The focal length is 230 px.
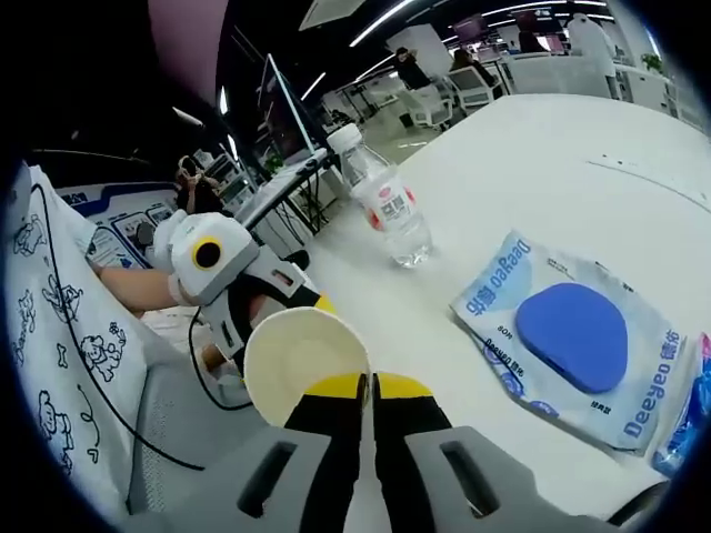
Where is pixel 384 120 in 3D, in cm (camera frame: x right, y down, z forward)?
(39.6, -316.9, 424.9)

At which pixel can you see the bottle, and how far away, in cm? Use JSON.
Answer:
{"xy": [383, 200], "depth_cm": 22.0}

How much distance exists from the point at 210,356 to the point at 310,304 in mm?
764

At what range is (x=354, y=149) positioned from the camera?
200mm

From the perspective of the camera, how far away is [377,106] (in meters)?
4.321

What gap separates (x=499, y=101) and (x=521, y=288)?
88.2 cm

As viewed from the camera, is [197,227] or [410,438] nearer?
[410,438]

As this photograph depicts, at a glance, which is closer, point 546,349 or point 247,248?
point 546,349

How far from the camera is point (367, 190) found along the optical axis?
0.705 ft

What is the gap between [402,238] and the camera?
0.249 meters

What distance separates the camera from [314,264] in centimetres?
42.5

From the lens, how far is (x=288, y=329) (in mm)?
128

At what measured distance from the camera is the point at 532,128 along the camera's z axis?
361 millimetres

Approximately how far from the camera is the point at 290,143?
47.1cm

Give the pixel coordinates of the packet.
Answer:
[572, 339]

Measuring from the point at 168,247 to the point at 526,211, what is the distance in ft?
1.241

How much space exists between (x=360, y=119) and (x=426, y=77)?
257.6cm

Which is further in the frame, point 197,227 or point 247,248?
point 247,248

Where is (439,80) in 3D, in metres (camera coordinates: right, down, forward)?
(0.968, -2.508, 2.240)
